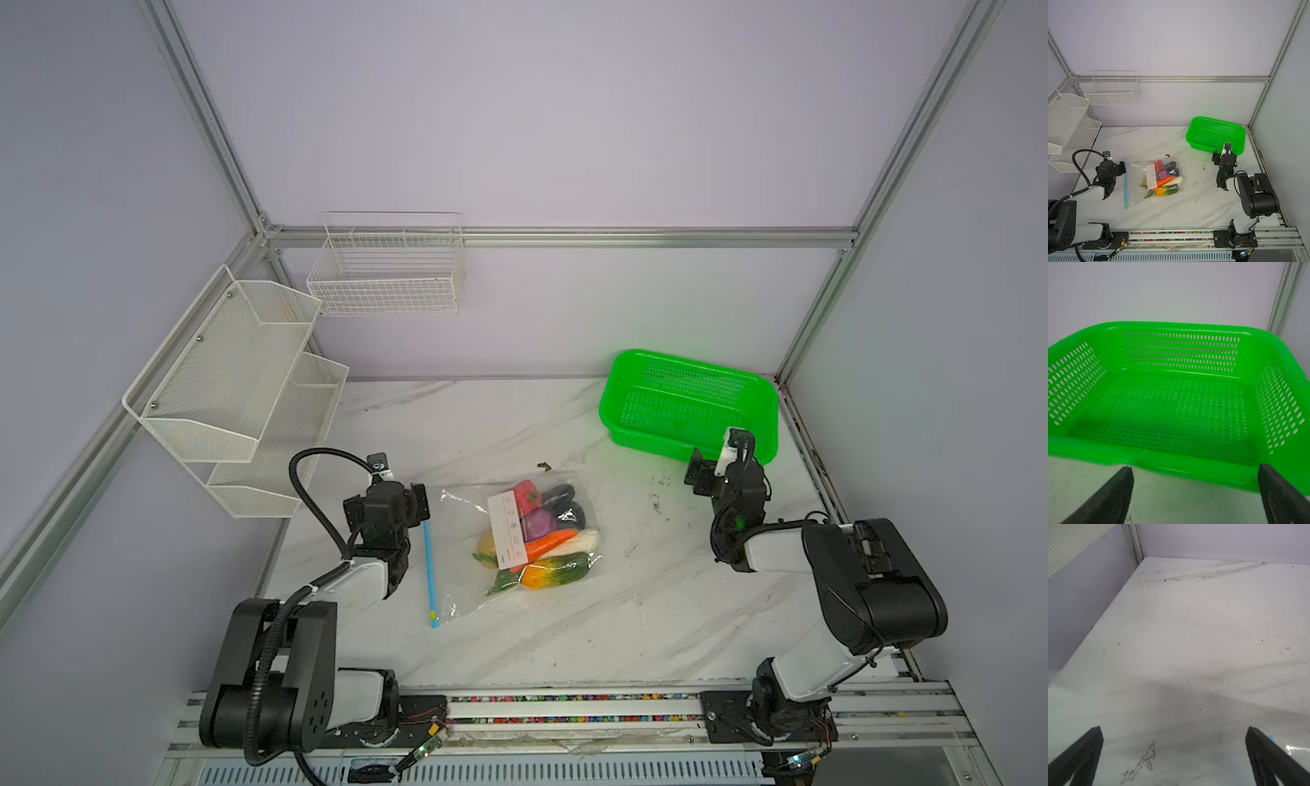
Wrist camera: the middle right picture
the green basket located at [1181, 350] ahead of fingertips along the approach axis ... 22 cm
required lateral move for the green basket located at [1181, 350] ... left
